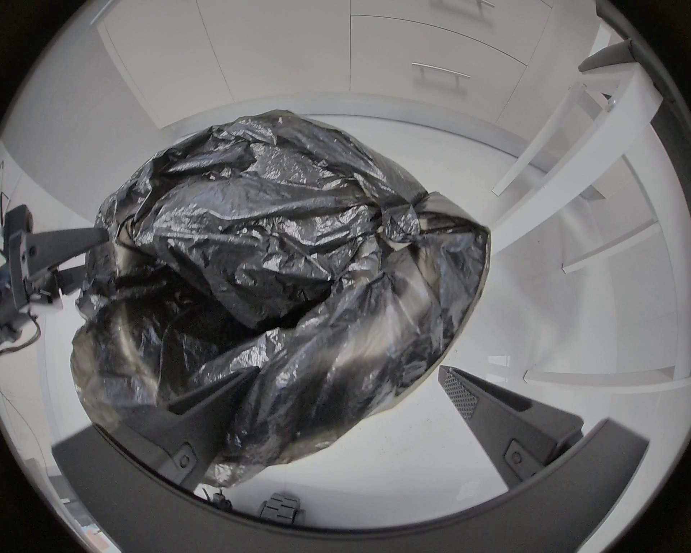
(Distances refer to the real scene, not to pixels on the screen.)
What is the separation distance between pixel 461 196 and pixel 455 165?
0.403 feet

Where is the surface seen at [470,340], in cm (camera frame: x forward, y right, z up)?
(32.2, 25.3, -12.6)

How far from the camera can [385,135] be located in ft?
1.570

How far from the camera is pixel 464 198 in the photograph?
415 mm

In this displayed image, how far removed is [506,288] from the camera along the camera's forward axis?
0.348 meters

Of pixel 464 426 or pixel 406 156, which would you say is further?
pixel 406 156

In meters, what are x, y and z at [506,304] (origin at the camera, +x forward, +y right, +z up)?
(0.339, 0.368, -0.062)

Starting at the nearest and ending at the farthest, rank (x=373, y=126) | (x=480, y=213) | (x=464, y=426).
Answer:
(x=464, y=426) → (x=480, y=213) → (x=373, y=126)

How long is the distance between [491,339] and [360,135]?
635 mm

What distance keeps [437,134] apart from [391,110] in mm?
171

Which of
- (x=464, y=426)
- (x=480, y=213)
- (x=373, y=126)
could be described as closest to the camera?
(x=464, y=426)

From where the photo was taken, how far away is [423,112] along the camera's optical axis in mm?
445

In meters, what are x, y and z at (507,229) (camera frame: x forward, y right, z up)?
(0.154, 0.171, 0.050)

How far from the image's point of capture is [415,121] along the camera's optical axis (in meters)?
0.491

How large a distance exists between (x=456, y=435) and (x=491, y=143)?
0.880 m

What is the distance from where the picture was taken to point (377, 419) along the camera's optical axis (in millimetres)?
285

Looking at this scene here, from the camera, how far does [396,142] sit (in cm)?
46.9

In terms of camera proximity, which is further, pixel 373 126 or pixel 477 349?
pixel 373 126

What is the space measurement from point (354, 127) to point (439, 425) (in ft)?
2.626

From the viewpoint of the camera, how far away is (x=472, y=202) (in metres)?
0.411

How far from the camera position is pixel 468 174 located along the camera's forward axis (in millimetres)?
440

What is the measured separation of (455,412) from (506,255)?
37.8 centimetres
